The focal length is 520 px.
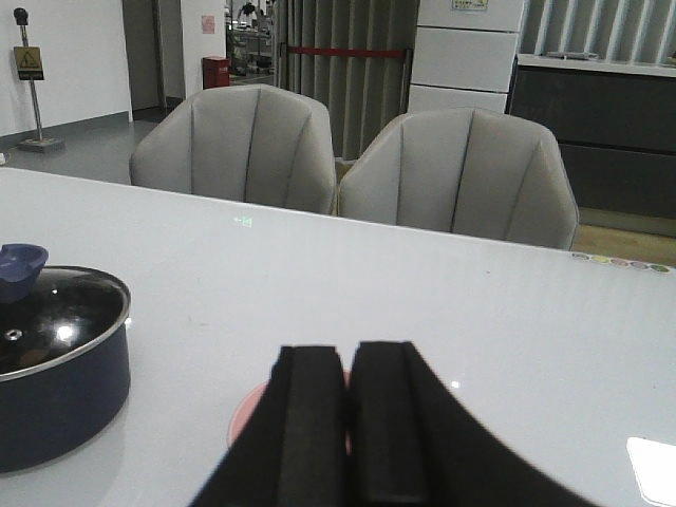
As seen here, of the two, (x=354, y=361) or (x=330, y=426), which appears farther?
(x=354, y=361)

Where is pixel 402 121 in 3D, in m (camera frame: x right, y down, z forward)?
(0.137, -0.270, 1.165)

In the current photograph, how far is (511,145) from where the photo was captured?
110.3cm

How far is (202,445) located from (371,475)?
385 millimetres

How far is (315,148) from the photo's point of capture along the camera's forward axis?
1152 mm

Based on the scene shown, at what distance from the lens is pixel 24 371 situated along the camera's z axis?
347 mm

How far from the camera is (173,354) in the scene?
530 mm

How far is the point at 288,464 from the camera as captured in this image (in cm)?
7.6

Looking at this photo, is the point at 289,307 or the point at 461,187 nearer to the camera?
the point at 289,307

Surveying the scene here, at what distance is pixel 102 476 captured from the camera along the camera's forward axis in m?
0.387

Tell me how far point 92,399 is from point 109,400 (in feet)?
0.081

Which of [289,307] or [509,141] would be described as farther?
[509,141]

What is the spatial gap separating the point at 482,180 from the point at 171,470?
906 mm

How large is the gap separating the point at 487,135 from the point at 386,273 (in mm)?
549

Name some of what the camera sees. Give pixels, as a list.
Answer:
- curtain [338,42]
- pink bowl [241,418]

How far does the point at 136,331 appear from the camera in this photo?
22.18 inches

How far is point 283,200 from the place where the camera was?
122.0 centimetres

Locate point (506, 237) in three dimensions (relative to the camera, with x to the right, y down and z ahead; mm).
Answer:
(350, -10, 1104)
